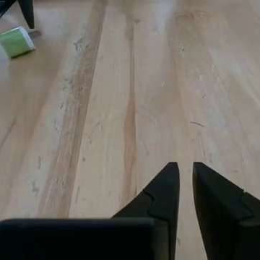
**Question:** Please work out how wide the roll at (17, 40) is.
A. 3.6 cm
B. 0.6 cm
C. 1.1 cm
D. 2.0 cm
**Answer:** A

